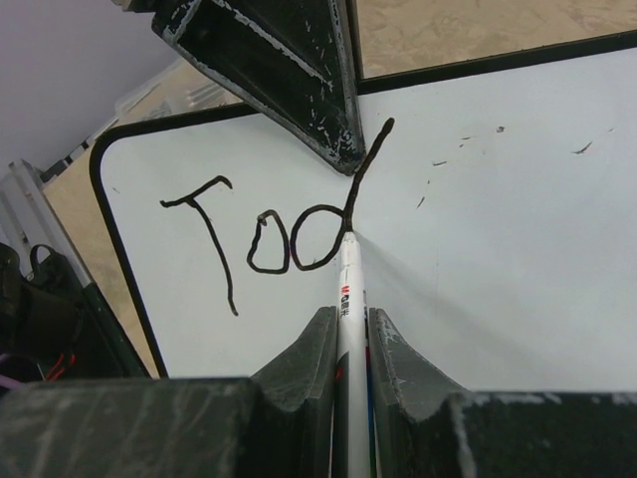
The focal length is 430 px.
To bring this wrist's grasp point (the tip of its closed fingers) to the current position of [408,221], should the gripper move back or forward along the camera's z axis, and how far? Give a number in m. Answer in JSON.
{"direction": "forward", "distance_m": 0.027}

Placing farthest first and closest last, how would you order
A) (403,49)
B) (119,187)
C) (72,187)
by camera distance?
(72,187), (403,49), (119,187)

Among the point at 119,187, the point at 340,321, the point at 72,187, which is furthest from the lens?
the point at 72,187

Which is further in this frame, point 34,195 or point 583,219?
point 34,195

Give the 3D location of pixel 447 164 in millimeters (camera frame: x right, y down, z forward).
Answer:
(50, -29, 164)

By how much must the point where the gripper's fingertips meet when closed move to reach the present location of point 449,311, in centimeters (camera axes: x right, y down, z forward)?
(4.3, 0.3, 3.3)

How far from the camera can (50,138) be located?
637 mm

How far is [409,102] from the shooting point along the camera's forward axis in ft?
0.526

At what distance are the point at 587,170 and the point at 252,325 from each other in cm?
15.5

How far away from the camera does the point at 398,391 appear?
0.250ft

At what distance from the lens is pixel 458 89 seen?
15.5 cm

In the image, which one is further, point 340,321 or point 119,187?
point 119,187

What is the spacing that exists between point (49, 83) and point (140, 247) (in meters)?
0.517

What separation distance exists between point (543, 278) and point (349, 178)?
0.088 metres

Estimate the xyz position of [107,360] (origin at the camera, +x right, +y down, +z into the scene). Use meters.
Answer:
(-0.200, 0.117, 0.431)

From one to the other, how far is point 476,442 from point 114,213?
0.200 meters

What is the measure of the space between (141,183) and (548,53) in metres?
0.169

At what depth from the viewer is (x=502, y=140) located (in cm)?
15.6

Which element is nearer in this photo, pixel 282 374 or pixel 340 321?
pixel 282 374

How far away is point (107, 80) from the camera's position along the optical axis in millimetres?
634

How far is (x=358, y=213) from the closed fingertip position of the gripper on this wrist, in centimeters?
4.9

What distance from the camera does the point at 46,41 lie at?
22.27 inches

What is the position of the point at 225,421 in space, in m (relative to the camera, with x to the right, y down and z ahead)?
(-0.007, 0.014, 0.034)

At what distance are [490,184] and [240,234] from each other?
106mm

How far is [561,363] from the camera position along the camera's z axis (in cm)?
17.3

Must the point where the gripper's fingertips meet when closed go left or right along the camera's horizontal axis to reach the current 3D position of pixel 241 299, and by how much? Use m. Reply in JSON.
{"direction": "left", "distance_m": 0.048}

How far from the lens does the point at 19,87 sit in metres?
0.579
